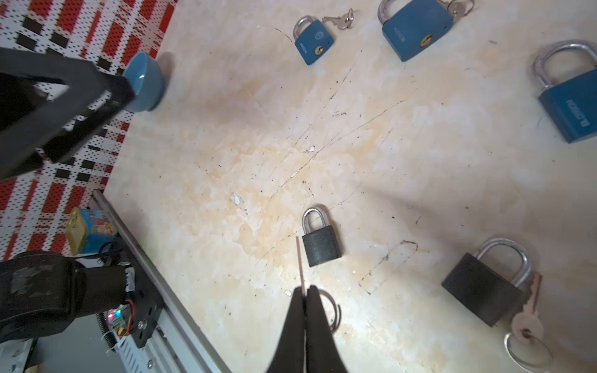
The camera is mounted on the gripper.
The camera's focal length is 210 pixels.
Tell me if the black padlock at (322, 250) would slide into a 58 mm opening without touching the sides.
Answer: yes
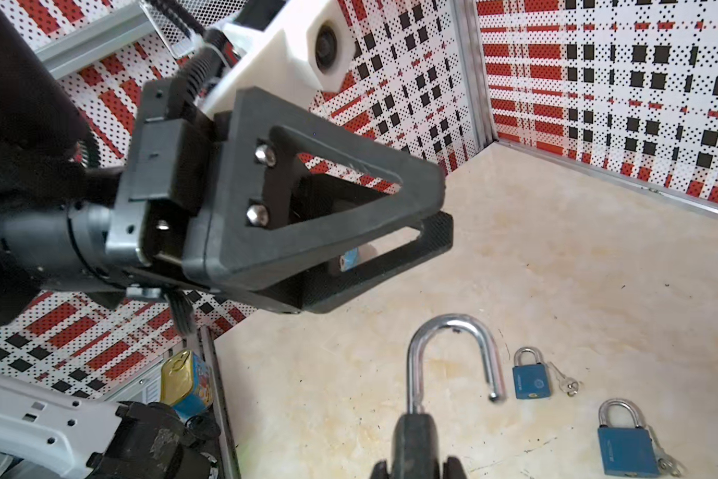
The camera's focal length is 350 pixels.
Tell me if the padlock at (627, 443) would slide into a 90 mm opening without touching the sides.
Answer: yes
